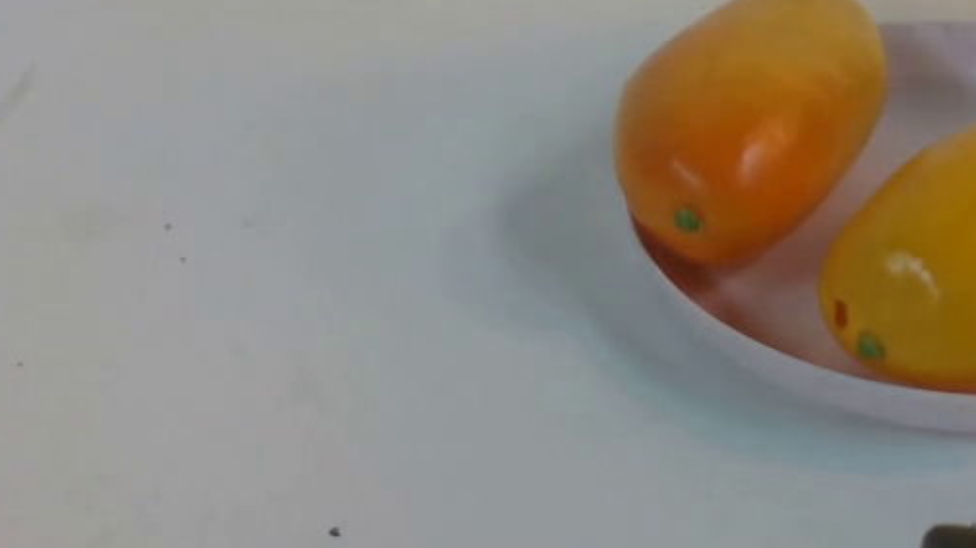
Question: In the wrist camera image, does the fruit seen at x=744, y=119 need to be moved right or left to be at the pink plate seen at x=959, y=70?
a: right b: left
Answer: a

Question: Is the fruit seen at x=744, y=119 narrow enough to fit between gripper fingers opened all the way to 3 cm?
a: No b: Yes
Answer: a

